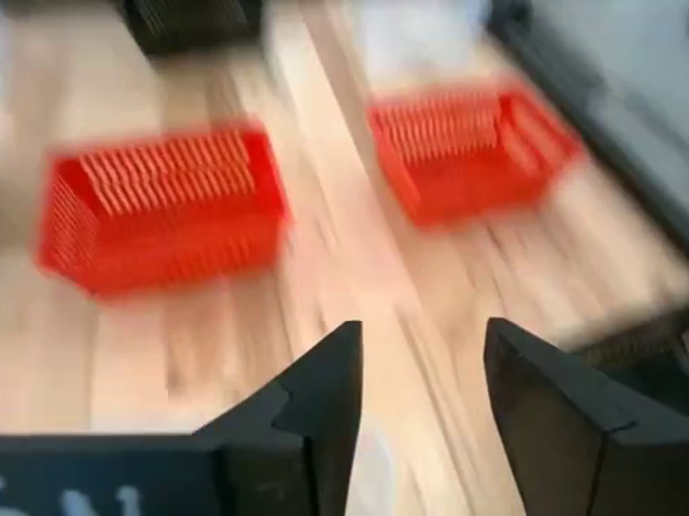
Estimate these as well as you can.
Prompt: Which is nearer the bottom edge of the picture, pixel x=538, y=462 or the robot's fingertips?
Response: Pixel x=538, y=462

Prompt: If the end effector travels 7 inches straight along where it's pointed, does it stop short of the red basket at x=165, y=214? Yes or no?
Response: Yes

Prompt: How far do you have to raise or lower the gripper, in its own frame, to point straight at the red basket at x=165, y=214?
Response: Down 1.5 inches

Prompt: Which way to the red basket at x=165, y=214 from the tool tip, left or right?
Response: left

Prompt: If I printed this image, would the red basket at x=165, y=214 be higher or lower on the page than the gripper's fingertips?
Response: Higher

